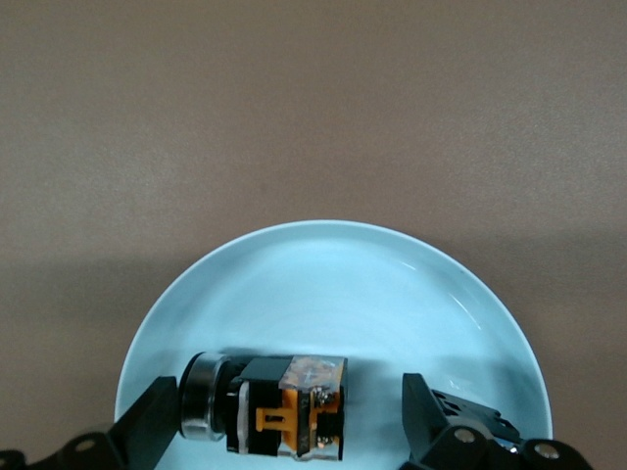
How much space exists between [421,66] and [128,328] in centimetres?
18.7

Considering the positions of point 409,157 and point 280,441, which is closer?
point 280,441

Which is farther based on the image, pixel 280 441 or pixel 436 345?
pixel 436 345

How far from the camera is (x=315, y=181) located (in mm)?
177

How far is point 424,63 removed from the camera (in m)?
0.172

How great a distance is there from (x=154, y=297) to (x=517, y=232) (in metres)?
0.174

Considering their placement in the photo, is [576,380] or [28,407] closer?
[576,380]

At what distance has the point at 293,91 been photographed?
0.177 meters

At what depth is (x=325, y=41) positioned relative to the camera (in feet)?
0.573

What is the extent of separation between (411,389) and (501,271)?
0.241ft

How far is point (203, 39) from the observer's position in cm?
17.9

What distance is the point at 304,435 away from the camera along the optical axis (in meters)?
0.140

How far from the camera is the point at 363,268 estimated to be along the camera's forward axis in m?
0.171

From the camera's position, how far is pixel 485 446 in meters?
0.099

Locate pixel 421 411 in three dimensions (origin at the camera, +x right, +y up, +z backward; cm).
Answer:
(3.4, -5.5, -12.1)

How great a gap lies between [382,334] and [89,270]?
14.6 cm

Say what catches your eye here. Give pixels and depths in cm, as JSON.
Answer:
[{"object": "light blue plate", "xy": [333, 284], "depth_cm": 17.3}, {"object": "orange switch", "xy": [284, 408], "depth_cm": 14.2}]

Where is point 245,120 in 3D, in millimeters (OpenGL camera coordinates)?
(-34, 56, -179)
